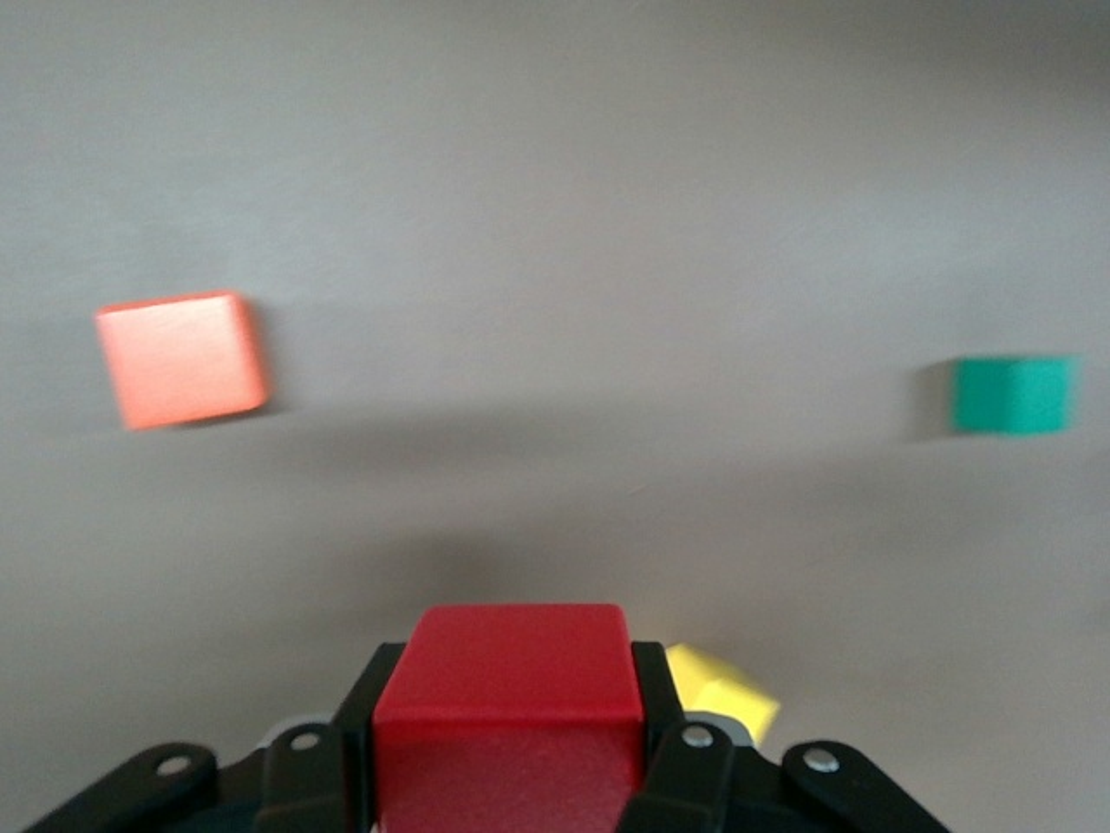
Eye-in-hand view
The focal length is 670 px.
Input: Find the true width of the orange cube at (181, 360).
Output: 0.071 metres
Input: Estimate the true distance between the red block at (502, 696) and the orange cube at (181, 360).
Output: 0.225 metres
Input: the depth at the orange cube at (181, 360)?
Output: 0.273 metres
